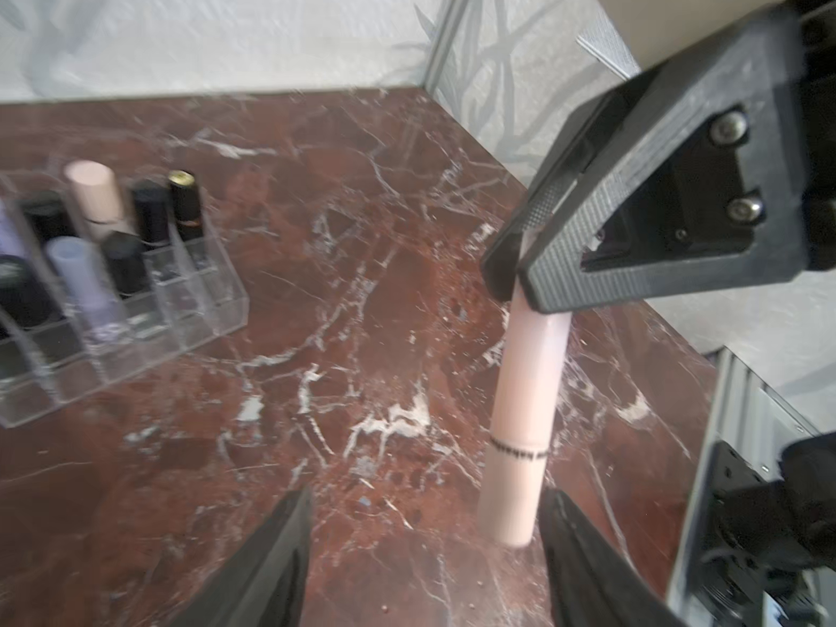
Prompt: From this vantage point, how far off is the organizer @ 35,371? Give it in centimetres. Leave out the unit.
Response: 22.4

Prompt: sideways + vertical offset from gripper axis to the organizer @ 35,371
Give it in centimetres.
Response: 24.3 to the left, 4.8 down

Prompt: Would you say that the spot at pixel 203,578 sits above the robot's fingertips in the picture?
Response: no

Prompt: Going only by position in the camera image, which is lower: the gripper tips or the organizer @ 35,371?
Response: the gripper tips

